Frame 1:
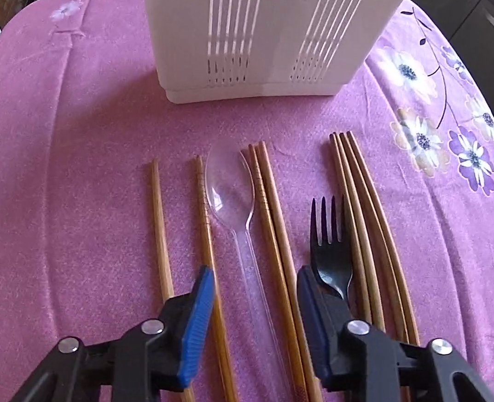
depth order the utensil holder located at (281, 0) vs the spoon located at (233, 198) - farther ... spoon
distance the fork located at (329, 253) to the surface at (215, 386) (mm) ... 101
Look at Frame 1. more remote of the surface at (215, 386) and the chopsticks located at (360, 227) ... chopsticks located at (360, 227)
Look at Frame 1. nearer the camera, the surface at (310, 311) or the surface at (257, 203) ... surface at (310, 311)
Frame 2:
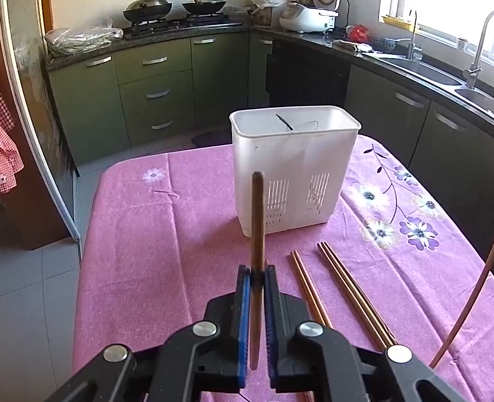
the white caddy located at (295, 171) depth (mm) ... 319
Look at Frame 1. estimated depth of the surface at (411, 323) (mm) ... 146
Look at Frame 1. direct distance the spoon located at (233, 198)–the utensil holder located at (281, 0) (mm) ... 113
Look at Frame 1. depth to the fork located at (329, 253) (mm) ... 159
